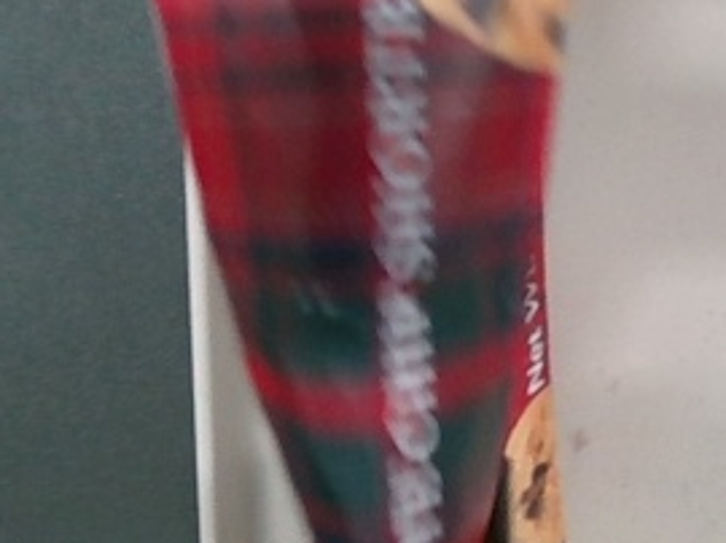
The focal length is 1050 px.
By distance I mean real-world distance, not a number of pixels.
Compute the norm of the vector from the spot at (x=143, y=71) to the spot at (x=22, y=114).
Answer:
around 2.3 centimeters
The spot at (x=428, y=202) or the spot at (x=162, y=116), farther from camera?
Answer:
the spot at (x=162, y=116)
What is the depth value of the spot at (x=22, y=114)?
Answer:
around 19.3 centimeters
